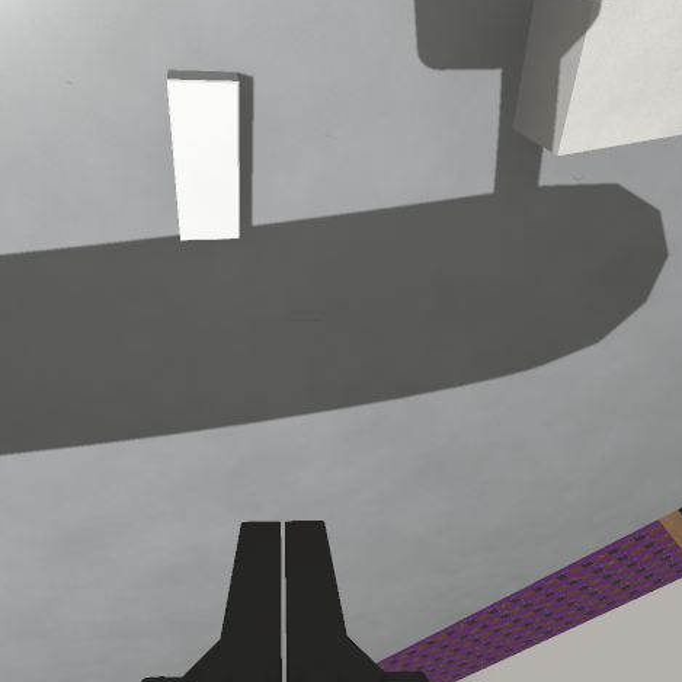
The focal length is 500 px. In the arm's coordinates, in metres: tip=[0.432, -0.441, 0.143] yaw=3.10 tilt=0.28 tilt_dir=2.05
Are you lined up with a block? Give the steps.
Block: pixel (205, 151)
Spot straight below the gripper: (240, 268)
Offset right in the picture ≈ -0.010 m
Offset up in the picture ≈ 0.057 m
Picture right, in the arm's axes = (cos(yaw), sin(yaw)) = (cos(3.10), sin(3.10)) = (-0.999, 0.042)
Picture up, in the arm's axes = (-sin(yaw), cos(yaw)) = (-0.042, -0.999)
Move = offset right · picture right + offset up · picture up = -0.010 · (-0.999, 0.042) + 0.057 · (-0.042, -0.999) = (0.008, -0.057) m
Target = tip + move = (0.432, -0.441) + (0.008, -0.057) = (0.440, -0.498) m
Length of the move = √(0.008² + (-0.057)²) = 0.058 m
Lined up (within 0.02 m)? 0.058 ≥ 0.02, so no
